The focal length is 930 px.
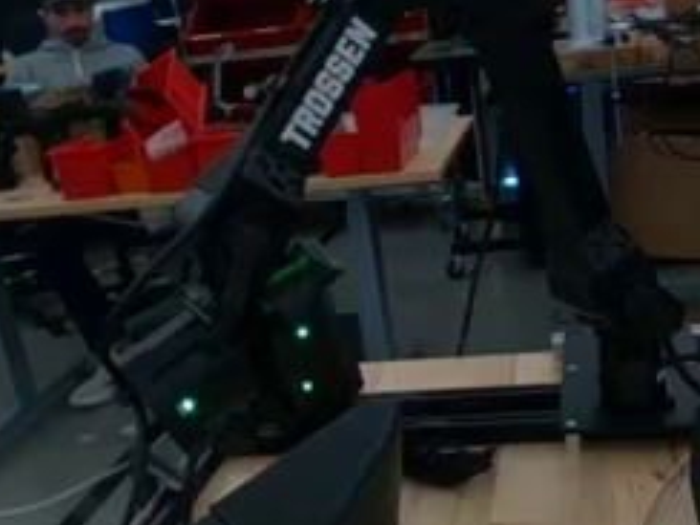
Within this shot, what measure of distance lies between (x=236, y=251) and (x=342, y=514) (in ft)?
1.67

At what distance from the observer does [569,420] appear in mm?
760

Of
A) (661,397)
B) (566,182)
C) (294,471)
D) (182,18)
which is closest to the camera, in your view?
(294,471)

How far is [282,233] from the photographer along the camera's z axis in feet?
1.94

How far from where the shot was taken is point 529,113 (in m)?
0.66

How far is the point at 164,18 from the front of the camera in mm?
4826

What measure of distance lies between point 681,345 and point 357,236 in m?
1.90

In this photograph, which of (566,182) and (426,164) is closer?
(566,182)

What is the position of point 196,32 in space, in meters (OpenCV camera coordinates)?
(-0.688, -1.056, 4.459)

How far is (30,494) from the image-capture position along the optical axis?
8.738 feet

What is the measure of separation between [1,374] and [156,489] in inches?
98.97

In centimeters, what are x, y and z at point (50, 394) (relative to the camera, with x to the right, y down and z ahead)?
(-97.2, 43.9, 321.2)

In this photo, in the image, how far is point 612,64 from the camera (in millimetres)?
2130

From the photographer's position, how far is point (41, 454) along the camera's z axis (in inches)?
113.87

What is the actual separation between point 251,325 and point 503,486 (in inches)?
9.97

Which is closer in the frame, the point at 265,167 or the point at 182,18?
the point at 265,167

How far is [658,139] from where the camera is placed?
234.0cm

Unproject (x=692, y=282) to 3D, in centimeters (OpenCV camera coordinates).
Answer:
(92.6, 5.4, 241.0)

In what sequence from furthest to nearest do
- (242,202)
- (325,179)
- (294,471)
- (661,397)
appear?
1. (325,179)
2. (661,397)
3. (242,202)
4. (294,471)

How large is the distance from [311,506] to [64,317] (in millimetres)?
3826

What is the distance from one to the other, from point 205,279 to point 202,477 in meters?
0.26

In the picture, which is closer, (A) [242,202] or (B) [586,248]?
(A) [242,202]

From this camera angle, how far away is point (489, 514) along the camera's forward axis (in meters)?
0.68
